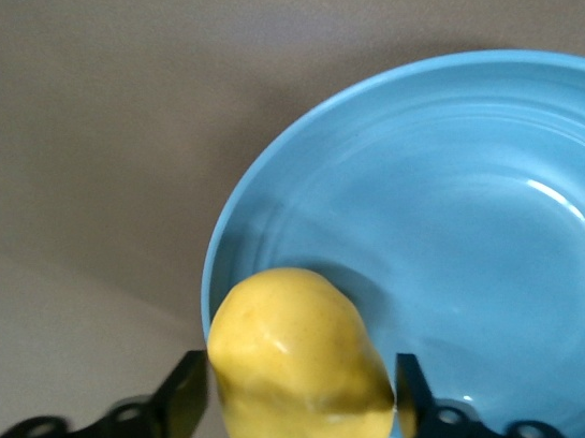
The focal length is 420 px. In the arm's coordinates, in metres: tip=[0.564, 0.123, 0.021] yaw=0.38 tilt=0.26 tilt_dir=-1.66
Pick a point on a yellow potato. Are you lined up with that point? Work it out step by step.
Yellow potato: pixel (305, 394)
Where the gripper would land: (303, 369)
Error right in the picture ≈ 0.006 m
Error up in the picture ≈ 0.016 m (as if seen from straight overhead; perspective puts the point's pixel below the landing spot)
Picture right, in the arm's axes = (cos(yaw), sin(yaw)) = (cos(0.38), sin(0.38)) = (0.929, 0.371)
Picture up, in the arm's axes = (-sin(yaw), cos(yaw)) = (-0.371, 0.929)
Move = error right × picture right + error up × picture up = 0.006 × (0.929, 0.371) + 0.016 × (-0.371, 0.929) = (0.000, 0.017) m
Target = tip + move = (0.564, 0.123) + (0.000, 0.017) = (0.564, 0.140) m
Length of the move = √(0.000² + 0.017²) = 0.017 m
Lined up (within 0.02 m)? 0.017 < 0.02, so yes
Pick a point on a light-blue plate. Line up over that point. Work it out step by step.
Light-blue plate: pixel (480, 194)
Where the gripper would land: (303, 369)
Error right in the picture ≈ 0.065 m
Error up in the picture ≈ 0.068 m
Picture right, in the arm's axes = (cos(yaw), sin(yaw)) = (cos(0.38), sin(0.38)) = (0.929, 0.371)
Picture up, in the arm's axes = (-sin(yaw), cos(yaw)) = (-0.371, 0.929)
Move = error right × picture right + error up × picture up = 0.065 × (0.929, 0.371) + 0.068 × (-0.371, 0.929) = (0.035, 0.087) m
Target = tip + move = (0.564, 0.123) + (0.035, 0.087) = (0.599, 0.210) m
Length of the move = √(0.035² + 0.087²) = 0.094 m
Lined up before the move (within 0.02 m)? 0.094 ≥ 0.02, so no
